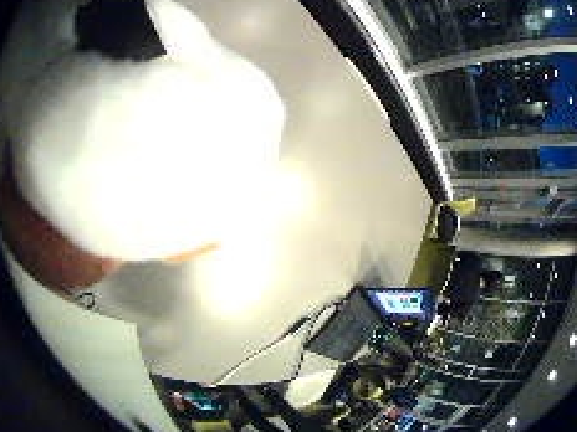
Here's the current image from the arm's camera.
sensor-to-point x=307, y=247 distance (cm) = 45.2
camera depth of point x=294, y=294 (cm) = 46.5
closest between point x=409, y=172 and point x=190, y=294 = point x=190, y=294
